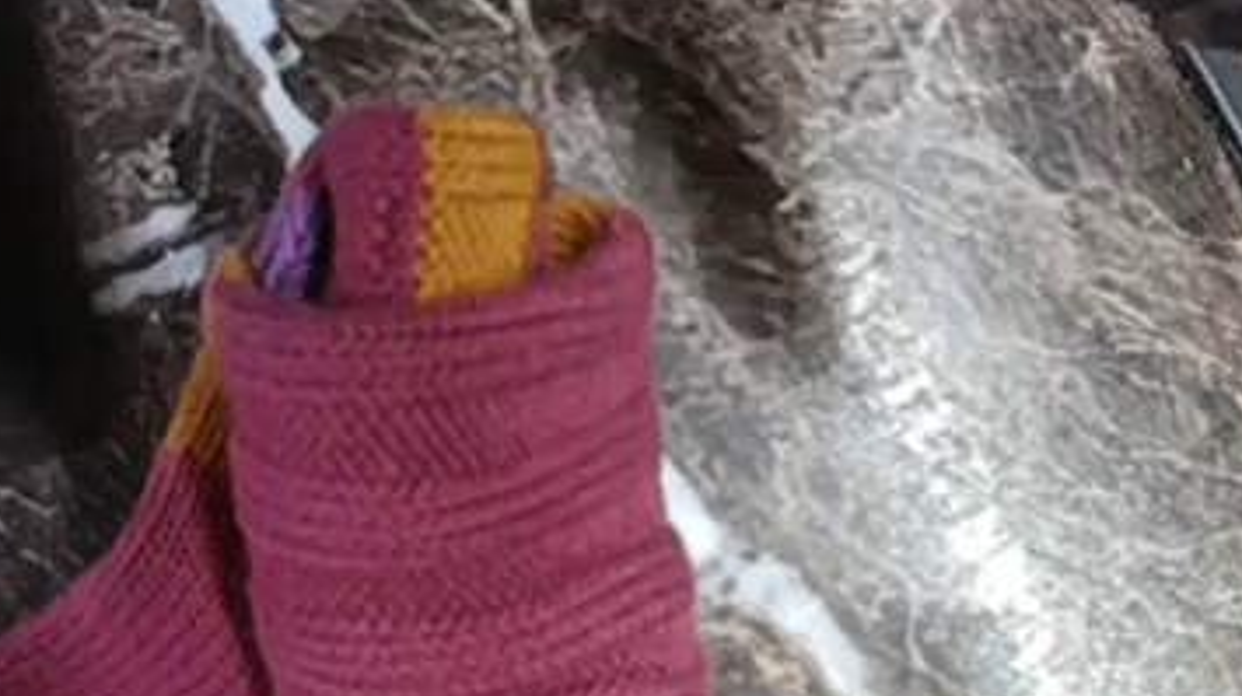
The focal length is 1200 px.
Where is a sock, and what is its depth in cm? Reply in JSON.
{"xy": [470, 585], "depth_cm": 8.3}
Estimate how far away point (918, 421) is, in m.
0.118
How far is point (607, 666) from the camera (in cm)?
8.6
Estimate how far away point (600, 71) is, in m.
0.129
